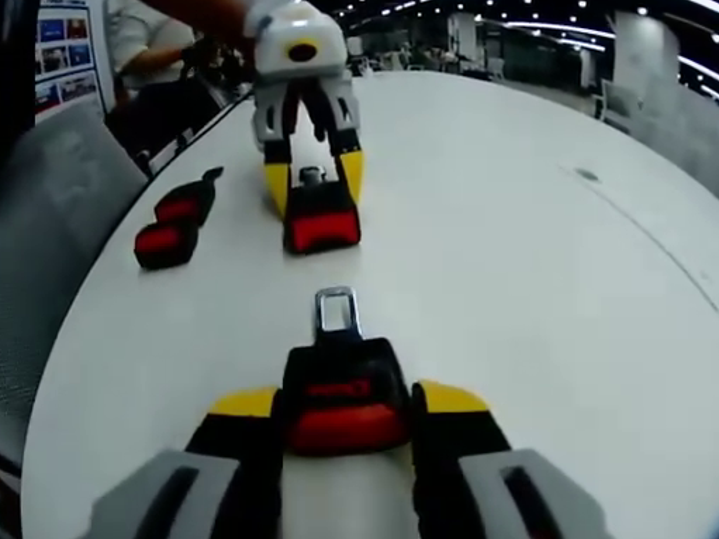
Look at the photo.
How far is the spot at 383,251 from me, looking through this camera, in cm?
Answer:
20.7 centimetres.
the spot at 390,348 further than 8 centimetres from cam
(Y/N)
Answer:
Y
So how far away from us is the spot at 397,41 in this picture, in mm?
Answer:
The camera is 4746 millimetres from the spot at 397,41.
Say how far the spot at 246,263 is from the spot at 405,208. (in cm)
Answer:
roughly 13.7 centimetres
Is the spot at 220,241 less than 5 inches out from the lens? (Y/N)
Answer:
N
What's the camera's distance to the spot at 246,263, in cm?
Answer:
I'd estimate 20.6 centimetres.
